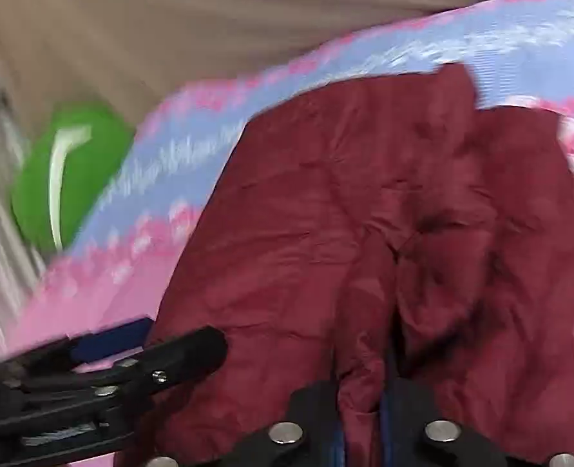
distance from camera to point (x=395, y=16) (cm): 55
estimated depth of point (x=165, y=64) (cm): 71
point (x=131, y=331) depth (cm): 18
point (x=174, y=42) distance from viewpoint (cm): 66
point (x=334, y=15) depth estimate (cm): 57
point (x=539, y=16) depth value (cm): 37
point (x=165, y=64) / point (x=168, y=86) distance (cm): 5
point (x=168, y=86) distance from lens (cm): 75
